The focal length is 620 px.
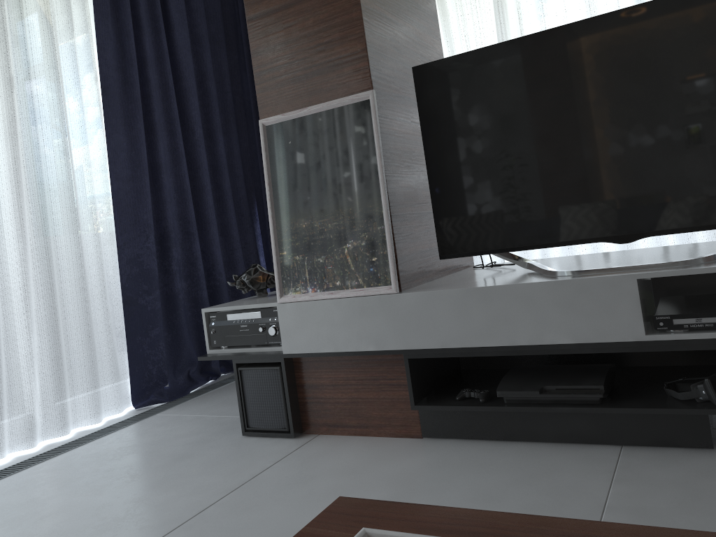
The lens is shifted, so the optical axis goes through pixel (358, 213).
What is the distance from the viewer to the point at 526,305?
6.10 feet

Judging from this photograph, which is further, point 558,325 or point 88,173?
point 88,173

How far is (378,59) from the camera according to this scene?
7.29ft

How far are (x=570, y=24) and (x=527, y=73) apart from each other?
0.64 ft

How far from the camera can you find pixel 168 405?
10.2ft

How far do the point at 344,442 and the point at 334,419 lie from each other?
12 cm

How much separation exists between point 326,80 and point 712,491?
167cm

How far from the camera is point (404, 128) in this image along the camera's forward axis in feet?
7.67

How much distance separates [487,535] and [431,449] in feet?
4.31

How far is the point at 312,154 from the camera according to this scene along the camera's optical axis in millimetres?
2256

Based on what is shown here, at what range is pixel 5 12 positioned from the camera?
9.07 ft

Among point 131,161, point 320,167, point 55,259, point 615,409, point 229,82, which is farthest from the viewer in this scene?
point 229,82

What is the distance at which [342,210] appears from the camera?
2.19 meters

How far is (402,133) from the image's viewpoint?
7.59 feet

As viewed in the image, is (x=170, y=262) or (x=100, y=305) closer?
(x=100, y=305)

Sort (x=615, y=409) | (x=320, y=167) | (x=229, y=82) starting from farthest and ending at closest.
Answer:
1. (x=229, y=82)
2. (x=320, y=167)
3. (x=615, y=409)

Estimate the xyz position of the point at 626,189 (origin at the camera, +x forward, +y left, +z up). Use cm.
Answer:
(190, -83, 7)

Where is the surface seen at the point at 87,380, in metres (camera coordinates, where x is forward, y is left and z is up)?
(2.89, 1.27, -0.78)

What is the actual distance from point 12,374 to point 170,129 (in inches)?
60.8

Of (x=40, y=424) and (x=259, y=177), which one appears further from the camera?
(x=259, y=177)

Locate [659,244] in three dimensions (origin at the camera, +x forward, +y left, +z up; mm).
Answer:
(3073, -1501, -154)

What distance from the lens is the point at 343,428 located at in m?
2.25

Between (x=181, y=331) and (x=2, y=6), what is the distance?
5.98ft
